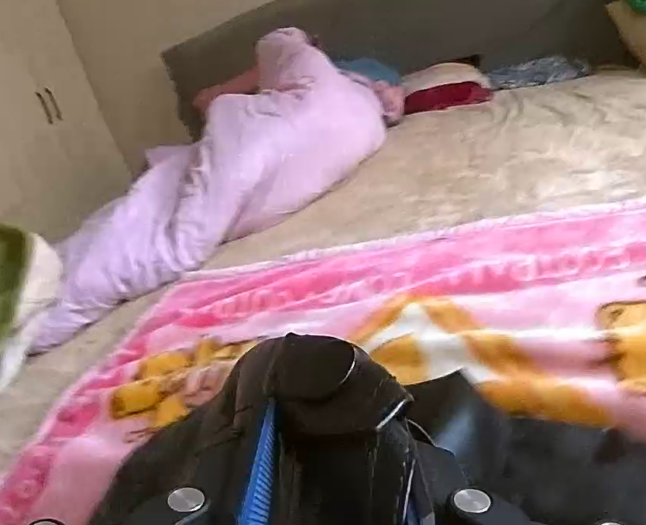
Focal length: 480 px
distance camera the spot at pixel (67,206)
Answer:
It's about 2500 mm away.
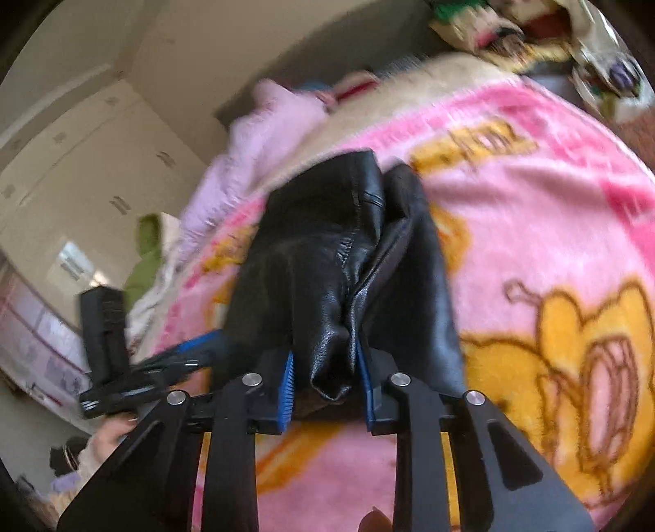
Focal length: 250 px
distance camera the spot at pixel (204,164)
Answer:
It's about 2715 mm away.
